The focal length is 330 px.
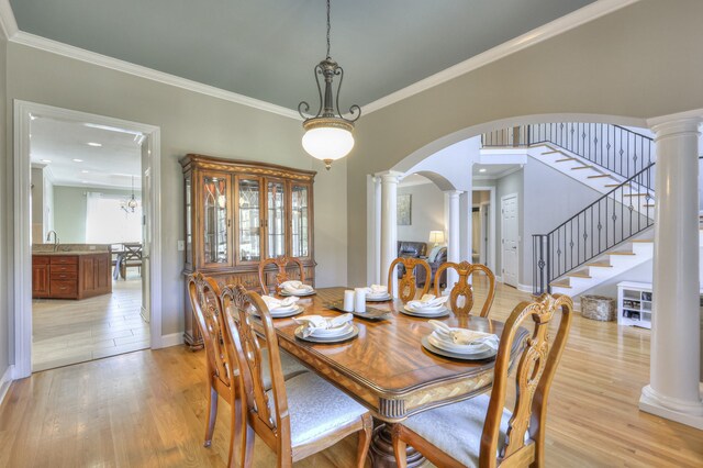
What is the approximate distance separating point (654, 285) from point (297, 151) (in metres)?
3.89

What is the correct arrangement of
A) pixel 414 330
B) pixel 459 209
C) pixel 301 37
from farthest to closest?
pixel 459 209 > pixel 301 37 > pixel 414 330

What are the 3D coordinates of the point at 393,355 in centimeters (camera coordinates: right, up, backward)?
(17, -50, -136)

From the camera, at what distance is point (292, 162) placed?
4461 mm

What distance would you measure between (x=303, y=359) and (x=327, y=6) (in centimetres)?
236

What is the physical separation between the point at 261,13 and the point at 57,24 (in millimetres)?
1649

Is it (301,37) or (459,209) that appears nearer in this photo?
(301,37)

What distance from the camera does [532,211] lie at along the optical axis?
6.85 meters

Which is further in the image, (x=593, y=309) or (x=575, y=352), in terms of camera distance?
(x=593, y=309)

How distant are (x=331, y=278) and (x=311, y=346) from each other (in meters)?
3.33

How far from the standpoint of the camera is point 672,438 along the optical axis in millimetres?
2006

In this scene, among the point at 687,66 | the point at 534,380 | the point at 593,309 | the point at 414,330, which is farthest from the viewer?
the point at 593,309

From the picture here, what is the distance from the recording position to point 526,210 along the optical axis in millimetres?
6879

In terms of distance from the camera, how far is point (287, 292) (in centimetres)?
258

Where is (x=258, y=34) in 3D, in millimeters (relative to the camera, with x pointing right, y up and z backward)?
(-765, 1643, -2730)

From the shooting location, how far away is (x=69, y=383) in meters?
2.71

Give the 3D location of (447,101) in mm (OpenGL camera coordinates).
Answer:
(978, 1347, -3371)

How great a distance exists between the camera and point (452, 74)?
3283 millimetres

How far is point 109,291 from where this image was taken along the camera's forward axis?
256 inches

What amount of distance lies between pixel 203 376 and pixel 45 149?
6130mm

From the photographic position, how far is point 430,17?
251 cm

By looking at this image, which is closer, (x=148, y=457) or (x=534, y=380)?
(x=534, y=380)

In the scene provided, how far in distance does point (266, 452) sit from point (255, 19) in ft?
9.77
